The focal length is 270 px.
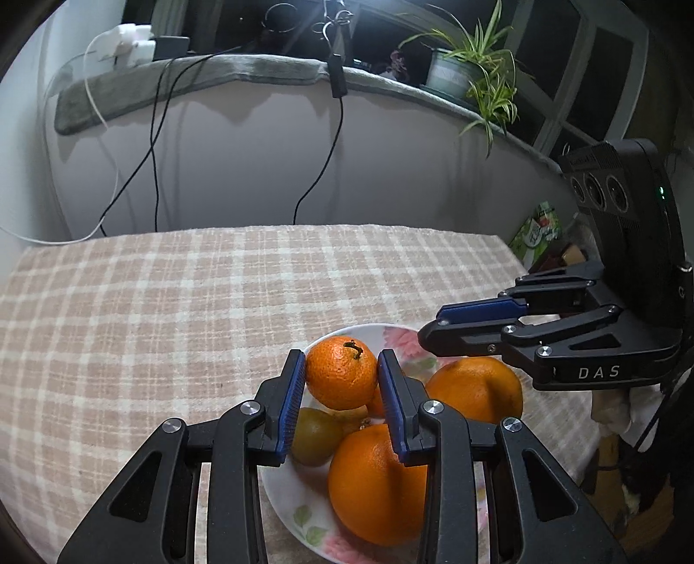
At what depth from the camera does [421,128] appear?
15.76 inches

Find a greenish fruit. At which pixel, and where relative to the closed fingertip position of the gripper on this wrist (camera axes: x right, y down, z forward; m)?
(315, 430), offset (-0.014, 0.040, -0.004)

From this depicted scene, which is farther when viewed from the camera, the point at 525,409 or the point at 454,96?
the point at 454,96

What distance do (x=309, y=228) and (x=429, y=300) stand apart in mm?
164

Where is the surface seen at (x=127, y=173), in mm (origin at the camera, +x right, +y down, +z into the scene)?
(-341, -182, 292)

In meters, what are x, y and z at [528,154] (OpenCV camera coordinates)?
(0.477, -0.342, 0.494)

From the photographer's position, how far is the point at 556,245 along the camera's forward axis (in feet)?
2.06

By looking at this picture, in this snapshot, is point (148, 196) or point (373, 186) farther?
point (373, 186)

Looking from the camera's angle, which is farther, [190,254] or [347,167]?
[347,167]

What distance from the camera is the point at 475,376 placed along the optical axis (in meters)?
0.14

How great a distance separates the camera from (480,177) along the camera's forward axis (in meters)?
0.53

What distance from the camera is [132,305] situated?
7.31 inches

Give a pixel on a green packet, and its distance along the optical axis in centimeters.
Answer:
[536,232], 66.1 centimeters

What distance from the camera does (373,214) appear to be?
533mm

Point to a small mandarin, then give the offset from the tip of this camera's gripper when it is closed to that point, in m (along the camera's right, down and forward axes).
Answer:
(342, 374), offset (0.000, 0.002, -0.020)

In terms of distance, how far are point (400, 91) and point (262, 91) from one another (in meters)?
0.21

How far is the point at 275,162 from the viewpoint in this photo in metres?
0.38

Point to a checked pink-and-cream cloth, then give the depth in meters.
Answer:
(152, 304), 0.194 meters

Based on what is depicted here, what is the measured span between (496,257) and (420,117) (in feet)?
0.91

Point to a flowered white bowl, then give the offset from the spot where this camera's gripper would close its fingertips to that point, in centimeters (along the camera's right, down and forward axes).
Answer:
(284,497), offset (-3.0, 7.7, -2.3)

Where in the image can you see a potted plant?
(469,70)

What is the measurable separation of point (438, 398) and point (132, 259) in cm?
30.2

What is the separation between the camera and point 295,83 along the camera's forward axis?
11.36 inches
